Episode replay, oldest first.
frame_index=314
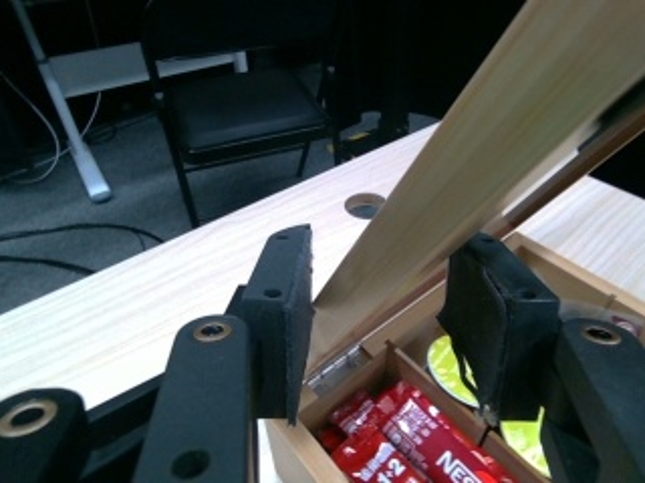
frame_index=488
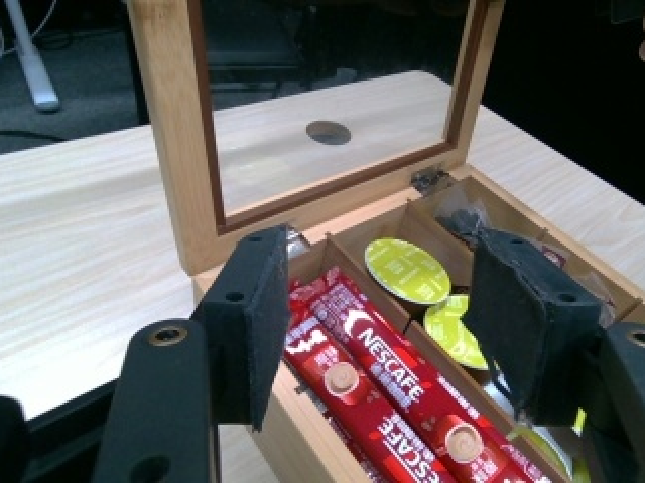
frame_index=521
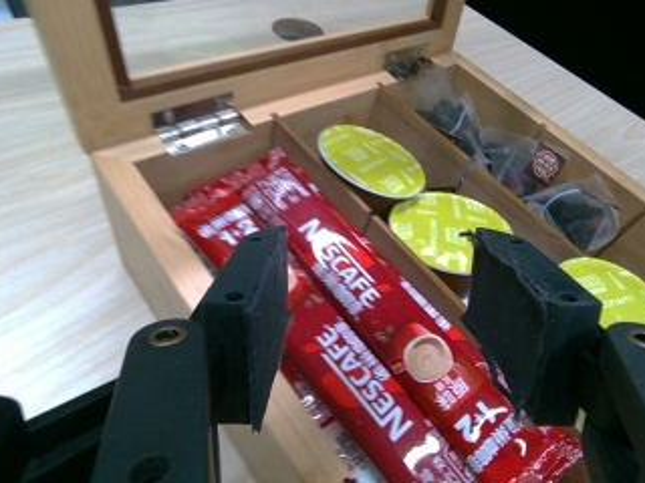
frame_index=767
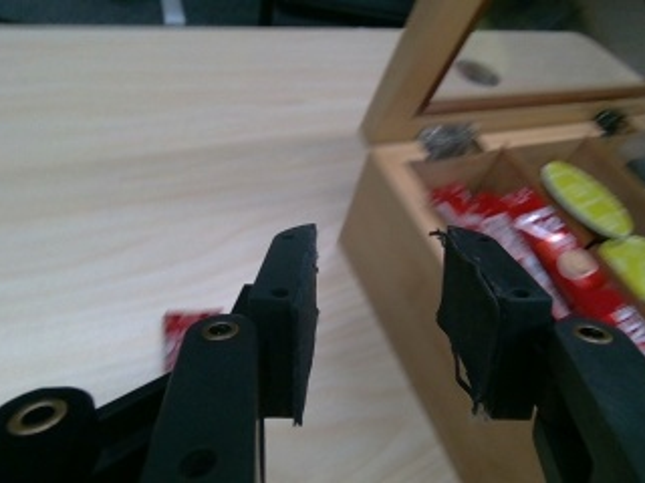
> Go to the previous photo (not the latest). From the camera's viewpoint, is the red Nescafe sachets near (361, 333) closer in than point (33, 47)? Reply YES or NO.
YES
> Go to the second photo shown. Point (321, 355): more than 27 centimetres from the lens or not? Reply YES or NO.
NO
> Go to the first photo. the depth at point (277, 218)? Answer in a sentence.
Point (277, 218) is at a depth of 47.2 centimetres.
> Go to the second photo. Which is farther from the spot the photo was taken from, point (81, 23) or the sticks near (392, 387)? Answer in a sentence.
Checking point (81, 23) against the sticks near (392, 387), the farther from the camera turns out to be point (81, 23).
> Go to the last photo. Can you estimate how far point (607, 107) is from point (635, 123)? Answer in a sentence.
Going straight from point (635, 123) to point (607, 107) covers 3.4 centimetres.
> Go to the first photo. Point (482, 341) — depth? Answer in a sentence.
From the lens, point (482, 341) is about 8.1 centimetres away.
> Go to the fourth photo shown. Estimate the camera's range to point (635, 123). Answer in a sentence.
The distance from the camera to point (635, 123) is 28.2 centimetres.
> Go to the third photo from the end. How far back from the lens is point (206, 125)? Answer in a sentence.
The photo places point (206, 125) at a depth of 18.7 centimetres.
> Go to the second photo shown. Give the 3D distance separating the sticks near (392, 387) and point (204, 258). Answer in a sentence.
The distance of the sticks near (392, 387) from point (204, 258) is about 11.1 centimetres.
